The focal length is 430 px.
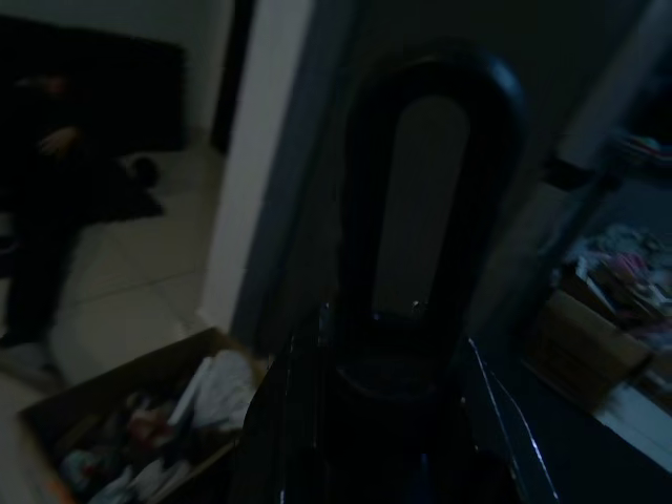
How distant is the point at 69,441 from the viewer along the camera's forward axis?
86.1cm

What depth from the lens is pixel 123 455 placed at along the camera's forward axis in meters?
0.83

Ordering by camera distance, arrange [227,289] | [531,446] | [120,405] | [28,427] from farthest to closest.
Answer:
[227,289]
[120,405]
[28,427]
[531,446]

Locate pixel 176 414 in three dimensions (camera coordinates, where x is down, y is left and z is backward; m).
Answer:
(0.351, 0.353, -0.923)

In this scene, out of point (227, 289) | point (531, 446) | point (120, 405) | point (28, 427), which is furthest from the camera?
point (227, 289)

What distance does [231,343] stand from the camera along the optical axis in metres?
1.04

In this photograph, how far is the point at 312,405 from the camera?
2.66 inches

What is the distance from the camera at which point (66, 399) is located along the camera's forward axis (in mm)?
838

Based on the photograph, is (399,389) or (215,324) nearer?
(399,389)

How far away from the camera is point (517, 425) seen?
69 mm

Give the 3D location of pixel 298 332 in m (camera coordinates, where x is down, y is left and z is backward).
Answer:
(0.015, 0.008, -0.080)

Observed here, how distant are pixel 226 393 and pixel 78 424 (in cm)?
29.8

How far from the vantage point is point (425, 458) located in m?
0.08

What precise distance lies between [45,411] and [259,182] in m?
0.60

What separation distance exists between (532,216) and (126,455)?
34.20 inches

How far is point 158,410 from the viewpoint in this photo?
896 millimetres

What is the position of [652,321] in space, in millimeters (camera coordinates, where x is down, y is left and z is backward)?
(238, -1045, -1441)

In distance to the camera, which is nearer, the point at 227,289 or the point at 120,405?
the point at 120,405

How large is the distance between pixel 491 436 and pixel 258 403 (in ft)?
0.13

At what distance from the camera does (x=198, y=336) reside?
105.0 cm

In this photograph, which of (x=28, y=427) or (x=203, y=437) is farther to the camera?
(x=203, y=437)

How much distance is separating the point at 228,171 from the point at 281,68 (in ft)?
0.90

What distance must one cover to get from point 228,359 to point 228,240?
11.09 inches
